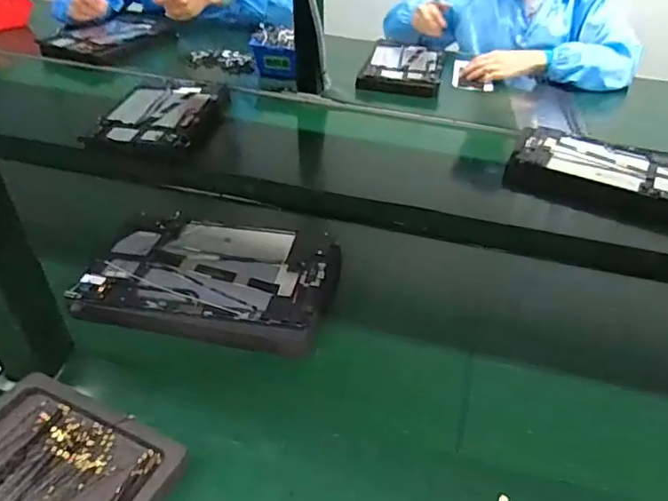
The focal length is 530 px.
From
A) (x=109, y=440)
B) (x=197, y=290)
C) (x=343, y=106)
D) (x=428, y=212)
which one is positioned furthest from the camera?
(x=343, y=106)

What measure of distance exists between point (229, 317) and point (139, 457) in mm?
149

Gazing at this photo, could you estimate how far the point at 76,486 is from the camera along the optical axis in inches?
15.18

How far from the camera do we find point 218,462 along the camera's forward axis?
41.4 cm

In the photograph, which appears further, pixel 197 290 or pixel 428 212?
pixel 428 212

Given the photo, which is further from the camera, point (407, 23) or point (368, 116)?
point (407, 23)

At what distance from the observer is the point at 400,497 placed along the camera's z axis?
0.392 metres

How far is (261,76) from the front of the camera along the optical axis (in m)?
1.039

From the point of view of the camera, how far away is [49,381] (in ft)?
1.470

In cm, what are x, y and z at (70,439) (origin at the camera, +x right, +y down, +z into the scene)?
(-19.7, 14.2, 41.3)

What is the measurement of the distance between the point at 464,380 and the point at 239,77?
0.794m

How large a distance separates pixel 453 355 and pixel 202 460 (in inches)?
9.59

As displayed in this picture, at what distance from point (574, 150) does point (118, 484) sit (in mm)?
743

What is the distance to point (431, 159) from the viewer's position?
102.3 centimetres

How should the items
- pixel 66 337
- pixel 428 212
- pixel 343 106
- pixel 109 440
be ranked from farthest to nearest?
pixel 343 106 → pixel 428 212 → pixel 66 337 → pixel 109 440

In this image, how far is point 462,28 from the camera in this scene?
123.4 centimetres

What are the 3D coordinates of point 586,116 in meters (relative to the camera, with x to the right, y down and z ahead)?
(0.531, -0.281, 1.073)

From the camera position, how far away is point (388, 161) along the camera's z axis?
3.423 feet

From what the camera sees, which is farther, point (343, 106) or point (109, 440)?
point (343, 106)

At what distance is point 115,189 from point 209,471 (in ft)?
2.481

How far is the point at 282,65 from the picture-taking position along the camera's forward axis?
1.014 metres

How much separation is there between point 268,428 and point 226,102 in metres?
0.658

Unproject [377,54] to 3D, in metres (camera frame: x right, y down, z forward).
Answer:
(0.093, -0.417, 1.119)
